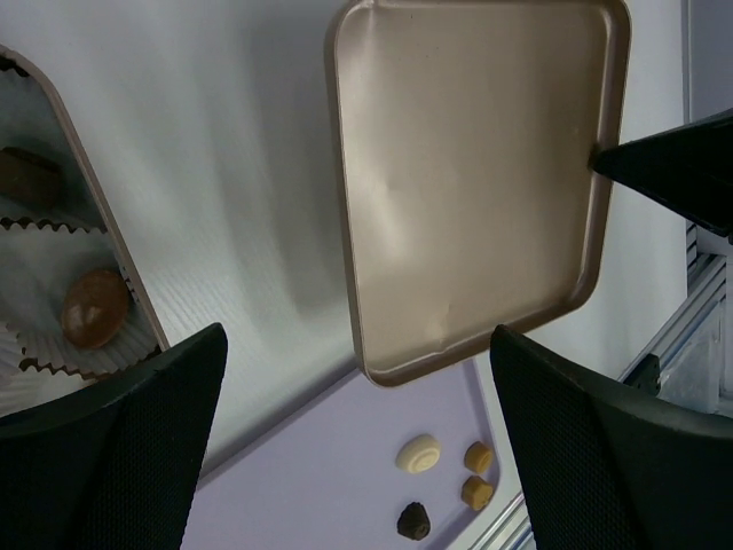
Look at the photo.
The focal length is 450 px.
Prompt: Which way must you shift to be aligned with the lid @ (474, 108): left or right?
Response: It's right for the lid @ (474, 108).

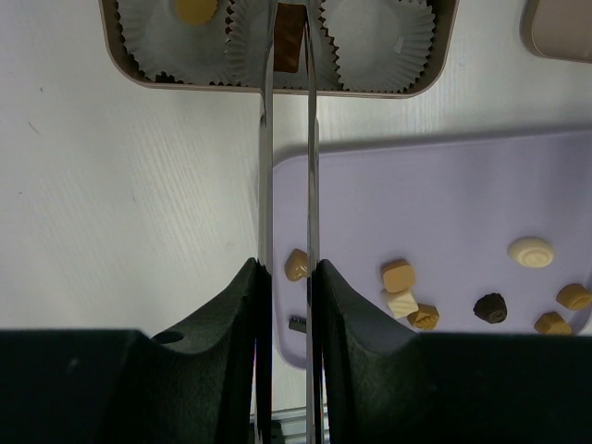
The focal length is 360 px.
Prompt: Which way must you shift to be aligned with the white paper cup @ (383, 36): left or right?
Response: It's right for the white paper cup @ (383, 36).

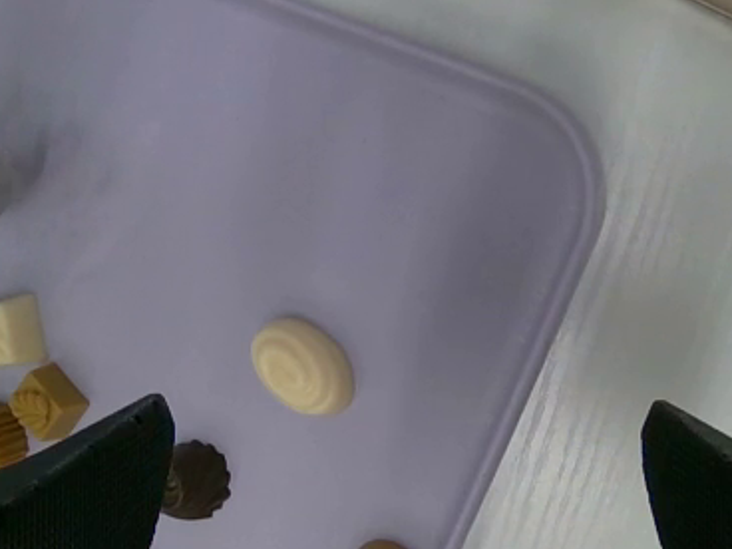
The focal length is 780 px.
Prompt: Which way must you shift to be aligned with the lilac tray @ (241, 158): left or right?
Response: It's left for the lilac tray @ (241, 158).

